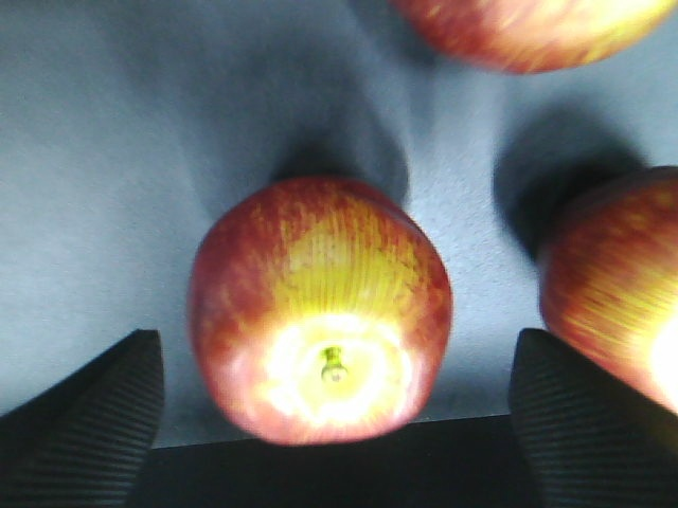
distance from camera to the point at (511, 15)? 11.3 cm
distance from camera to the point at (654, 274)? 14.1 cm
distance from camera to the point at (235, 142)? 18.9 cm
